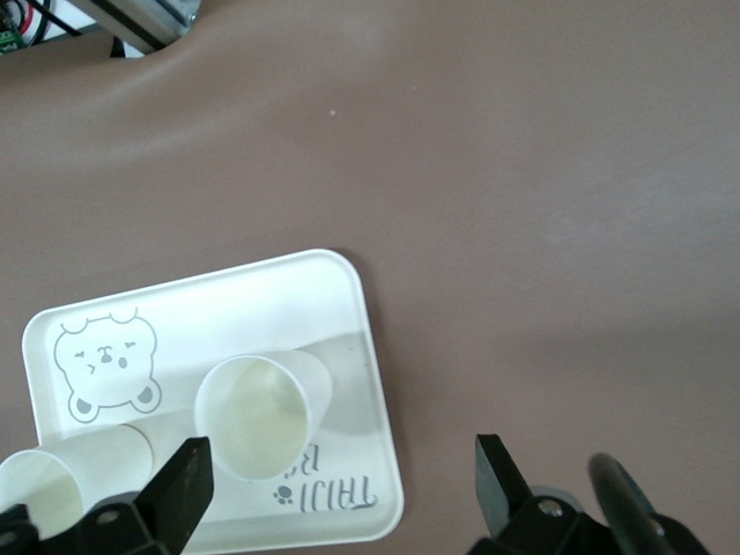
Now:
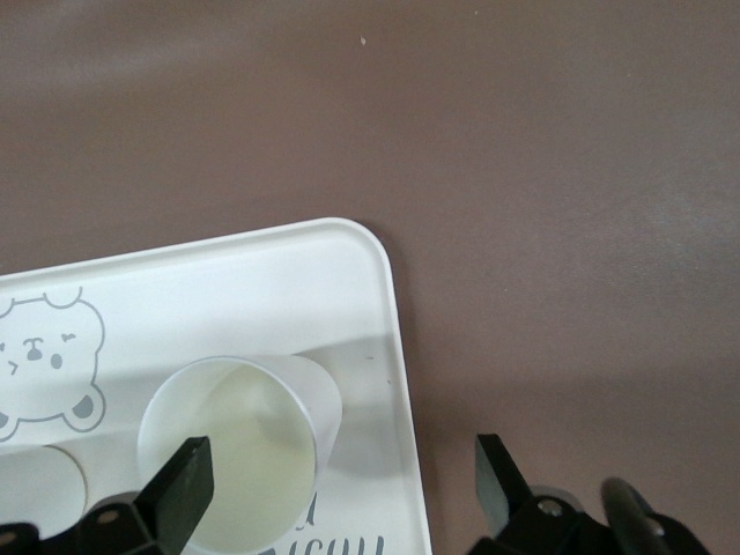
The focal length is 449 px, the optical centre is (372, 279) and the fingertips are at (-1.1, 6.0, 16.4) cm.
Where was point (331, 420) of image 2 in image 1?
[323, 394]
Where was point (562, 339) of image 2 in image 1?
[488, 327]
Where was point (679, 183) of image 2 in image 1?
[566, 209]
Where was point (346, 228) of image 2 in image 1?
[327, 256]
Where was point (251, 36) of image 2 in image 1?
[249, 112]
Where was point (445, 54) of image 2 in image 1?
[394, 120]
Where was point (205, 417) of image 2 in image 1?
[235, 397]
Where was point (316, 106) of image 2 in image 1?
[301, 164]
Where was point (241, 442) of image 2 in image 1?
[261, 413]
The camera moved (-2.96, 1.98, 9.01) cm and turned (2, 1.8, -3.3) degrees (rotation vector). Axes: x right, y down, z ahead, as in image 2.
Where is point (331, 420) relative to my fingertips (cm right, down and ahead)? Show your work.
In image 1: (323, 394)
Lens distortion: small
Corrected for the turn = (323, 394) rotated by (-2, -1.8, 3.3) degrees = (301, 408)
Shift in x = 301 − 331 = -30 px
Pixels from centre = 301 − 372 = -71 px
Depth = (focal length × move right − pixels from centre × move ahead) / shift = (449 × (-2.96) − (-71) × 9.01) / (-30) = (-1329.04 − (-639.71)) / (-30) = -689.33 / (-30) = 23.0 cm
Right of the camera = (x − centre x) × depth / focal length = (331 − 372) × 23.0 / 449 = -2.1 cm
Down from the camera = (y − centre y) × depth / focal length = (420 − 279) × 23.0 / 449 = 7.2 cm
From the fingertips = (right, down, depth) − fingertips = (-2.1, 7.2, 23.0) − (-1.1, 6.0, 16.4) = (-1.0, 1.2, 6.6) cm
Between the fingers? no
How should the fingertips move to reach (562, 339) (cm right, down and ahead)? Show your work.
In image 1: (488, 327)
Lens distortion: small
Corrected for the turn = (488, 327) rotated by (-2, -1.8, 3.3) degrees = (470, 349)
Shift in x = 470 − 562 = -92 px
Pixels from centre = 470 − 372 = 98 px
Depth = (focal length × move right − pixels from centre × move ahead) / shift = (449 × (-2.96) − 98 × 9.01) / (-92) = (-1329.04 − 882.98) / (-92) = -2212.02 / (-92) = 24.0 cm
Right of the camera = (x − centre x) × depth / focal length = (562 − 372) × 24.0 / 449 = 10.2 cm
Down from the camera = (y − centre y) × depth / focal length = (339 − 279) × 24.0 / 449 = 3.2 cm
From the fingertips = (right, down, depth) − fingertips = (10.2, 3.2, 24.0) − (-1.1, 6.0, 16.4) = (11.3, -2.8, 7.6) cm
Between the fingers? no
